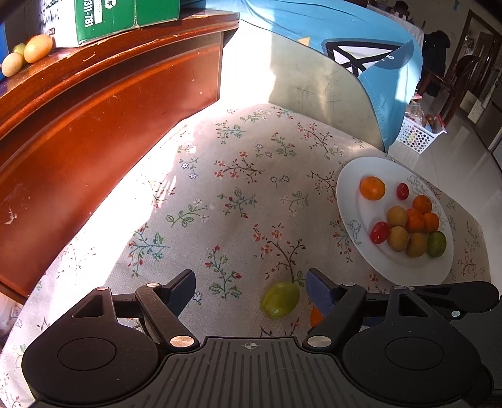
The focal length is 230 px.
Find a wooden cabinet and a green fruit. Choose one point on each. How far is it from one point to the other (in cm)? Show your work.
Wooden cabinet: at (94, 125), depth ≈ 18.3 cm
Green fruit: at (280, 299), depth ≈ 17.9 cm
Difference across the image ≈ 24.0 cm
Depth difference = 18.3 - 17.9 = 0.4 cm
Total distance = √(difference across the image² + depth difference²) = √(24.0² + 0.4²) = 24.0 cm
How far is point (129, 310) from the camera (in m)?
0.083
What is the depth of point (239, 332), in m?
0.179
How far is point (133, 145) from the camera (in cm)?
25.3
